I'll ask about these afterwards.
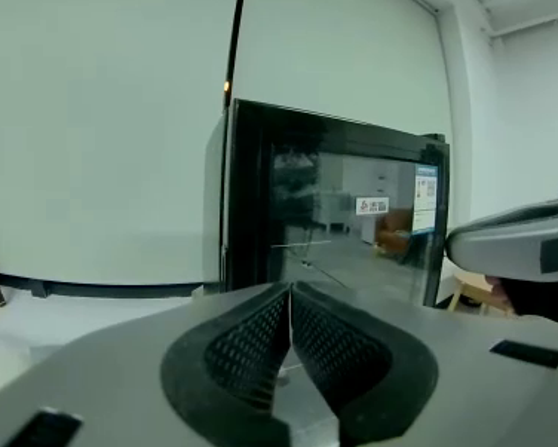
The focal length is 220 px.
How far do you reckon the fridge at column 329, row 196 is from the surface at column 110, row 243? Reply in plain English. distance from the fridge at column 329, row 196 to the surface at column 110, row 243 is roughly 89.8 centimeters
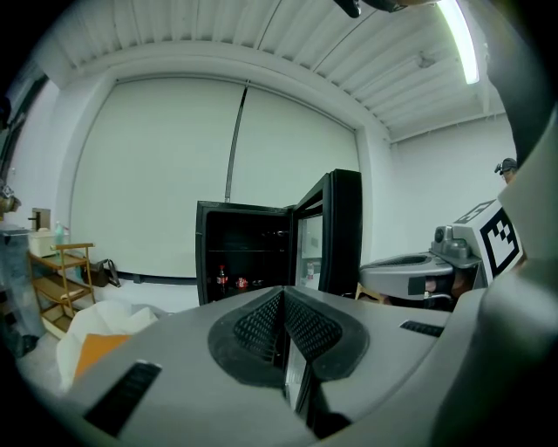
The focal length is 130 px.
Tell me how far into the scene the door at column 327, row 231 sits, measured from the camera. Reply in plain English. The depth of the door at column 327, row 231 is 14.2 centimeters.
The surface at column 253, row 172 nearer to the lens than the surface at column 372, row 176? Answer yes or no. yes
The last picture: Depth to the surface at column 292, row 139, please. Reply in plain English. Along the camera's viewing axis, the surface at column 292, row 139 is 131.6 centimeters out.
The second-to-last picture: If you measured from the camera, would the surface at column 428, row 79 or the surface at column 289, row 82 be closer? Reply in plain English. From the camera's viewpoint, the closer of the surface at column 428, row 79 and the surface at column 289, row 82 is the surface at column 289, row 82.
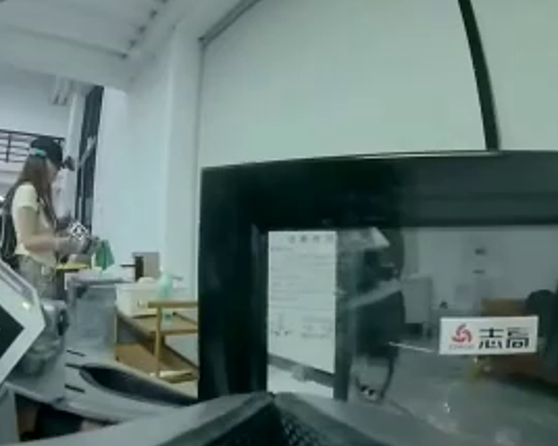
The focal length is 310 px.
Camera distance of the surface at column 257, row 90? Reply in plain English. In camera coordinates, the surface at column 257, row 90 has a depth of 164.8 centimeters.
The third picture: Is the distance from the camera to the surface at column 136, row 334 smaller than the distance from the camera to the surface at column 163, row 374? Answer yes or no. no
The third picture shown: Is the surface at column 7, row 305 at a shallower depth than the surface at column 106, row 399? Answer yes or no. yes
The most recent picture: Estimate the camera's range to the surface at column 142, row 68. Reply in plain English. The range from the camera to the surface at column 142, row 68 is 248.3 centimeters.
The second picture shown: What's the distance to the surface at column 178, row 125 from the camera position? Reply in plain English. The image puts the surface at column 178, row 125 at a depth of 84.3 centimeters.
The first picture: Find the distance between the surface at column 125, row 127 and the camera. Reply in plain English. Relative to the camera, the surface at column 125, row 127 sits at a depth of 70.4 centimeters.
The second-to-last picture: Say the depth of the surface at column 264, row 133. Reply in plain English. From the lens, the surface at column 264, row 133 is about 119.8 centimeters away.
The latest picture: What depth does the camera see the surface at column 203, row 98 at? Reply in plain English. The z-distance from the camera to the surface at column 203, row 98 is 207.4 centimeters.
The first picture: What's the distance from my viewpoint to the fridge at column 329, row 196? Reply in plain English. In camera coordinates, the fridge at column 329, row 196 has a depth of 24.3 centimeters.
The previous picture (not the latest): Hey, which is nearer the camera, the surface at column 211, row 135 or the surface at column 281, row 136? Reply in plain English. Of the surface at column 211, row 135 and the surface at column 281, row 136, the lower depth value goes to the surface at column 211, row 135.
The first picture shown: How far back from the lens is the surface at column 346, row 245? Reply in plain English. Looking through the camera, the surface at column 346, row 245 is about 26.7 centimeters away.
